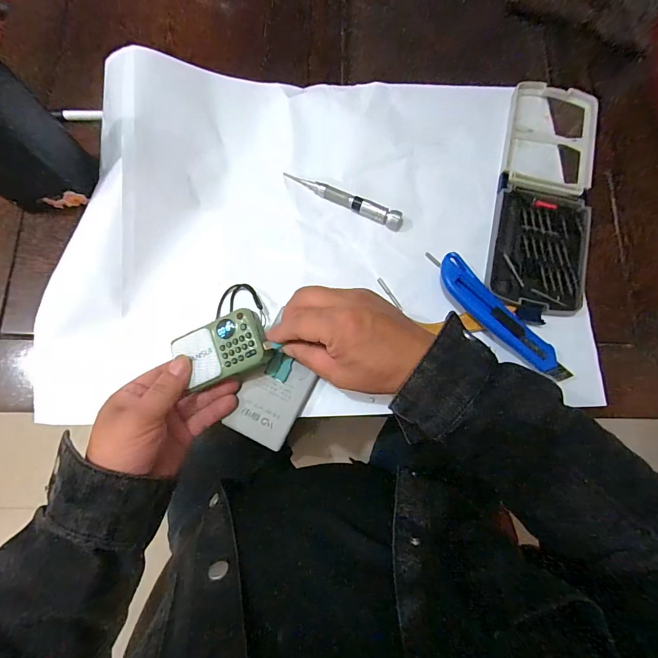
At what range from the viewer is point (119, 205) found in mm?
376

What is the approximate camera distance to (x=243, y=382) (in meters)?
0.367

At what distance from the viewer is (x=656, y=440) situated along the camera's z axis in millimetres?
1112

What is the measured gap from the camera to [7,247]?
41.7 centimetres

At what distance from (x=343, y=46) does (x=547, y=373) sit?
0.481 meters

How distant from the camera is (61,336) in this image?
37.5cm

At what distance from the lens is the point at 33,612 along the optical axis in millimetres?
255

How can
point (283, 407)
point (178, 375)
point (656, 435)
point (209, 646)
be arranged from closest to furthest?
point (209, 646) < point (178, 375) < point (283, 407) < point (656, 435)

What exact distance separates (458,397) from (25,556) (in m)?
0.352

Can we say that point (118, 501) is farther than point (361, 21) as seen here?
No

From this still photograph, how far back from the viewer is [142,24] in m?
0.487

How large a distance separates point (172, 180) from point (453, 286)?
32.7cm

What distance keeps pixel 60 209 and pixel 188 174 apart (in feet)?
0.526

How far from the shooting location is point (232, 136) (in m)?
0.421

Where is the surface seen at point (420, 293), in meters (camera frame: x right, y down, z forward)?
(0.101, -0.040, 0.398)

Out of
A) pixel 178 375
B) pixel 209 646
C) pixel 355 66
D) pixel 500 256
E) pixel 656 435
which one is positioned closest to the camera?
pixel 209 646

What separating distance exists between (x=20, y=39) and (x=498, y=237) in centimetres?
63.4

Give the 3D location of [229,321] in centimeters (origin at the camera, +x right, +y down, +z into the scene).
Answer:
(-9.2, -0.7, 33.2)

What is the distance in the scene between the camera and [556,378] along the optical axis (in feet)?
1.230

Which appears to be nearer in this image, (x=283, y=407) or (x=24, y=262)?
(x=283, y=407)

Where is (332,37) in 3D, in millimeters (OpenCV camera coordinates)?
(5, -389, 478)

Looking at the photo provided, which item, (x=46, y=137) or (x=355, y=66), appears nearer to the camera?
(x=46, y=137)

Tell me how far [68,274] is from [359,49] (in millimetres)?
459
